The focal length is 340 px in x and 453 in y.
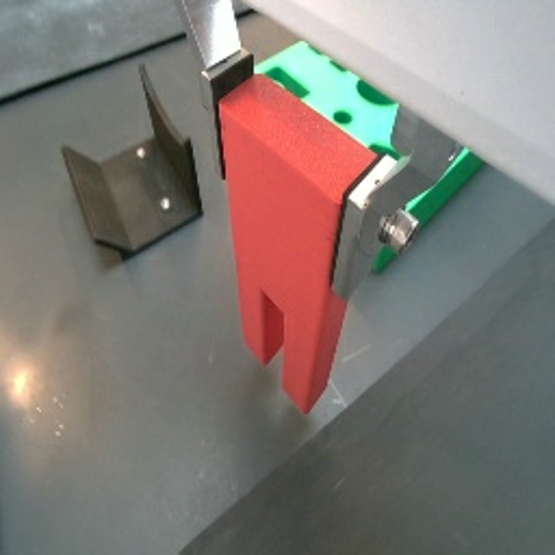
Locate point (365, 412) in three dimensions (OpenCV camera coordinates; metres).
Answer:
(0.068, 0.073, 0.243)

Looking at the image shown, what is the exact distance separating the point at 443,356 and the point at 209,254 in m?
0.22

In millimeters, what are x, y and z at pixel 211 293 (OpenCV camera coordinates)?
(-56, 12, 318)

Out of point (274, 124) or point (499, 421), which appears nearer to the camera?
point (274, 124)

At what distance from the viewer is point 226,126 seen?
136 millimetres

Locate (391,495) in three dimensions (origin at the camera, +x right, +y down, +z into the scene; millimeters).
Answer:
(64, 87, 178)

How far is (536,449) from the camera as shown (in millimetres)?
160

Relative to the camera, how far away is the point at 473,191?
1.252 feet

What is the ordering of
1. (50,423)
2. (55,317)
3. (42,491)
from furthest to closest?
1. (55,317)
2. (50,423)
3. (42,491)

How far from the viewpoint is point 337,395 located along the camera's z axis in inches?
10.78

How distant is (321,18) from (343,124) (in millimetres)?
315

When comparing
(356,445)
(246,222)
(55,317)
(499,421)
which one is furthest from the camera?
(55,317)

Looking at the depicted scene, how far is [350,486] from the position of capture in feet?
0.64

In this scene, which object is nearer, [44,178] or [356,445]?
[356,445]

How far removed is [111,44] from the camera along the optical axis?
0.50m

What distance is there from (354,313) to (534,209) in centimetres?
23.7

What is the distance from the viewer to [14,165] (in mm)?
400

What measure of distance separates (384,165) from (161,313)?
247 millimetres

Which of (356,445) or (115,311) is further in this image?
(115,311)

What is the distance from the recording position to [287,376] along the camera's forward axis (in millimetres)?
222

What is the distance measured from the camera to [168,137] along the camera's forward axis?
0.35m

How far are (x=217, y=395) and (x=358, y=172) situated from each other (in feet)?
0.66

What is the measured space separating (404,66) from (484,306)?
26.9cm
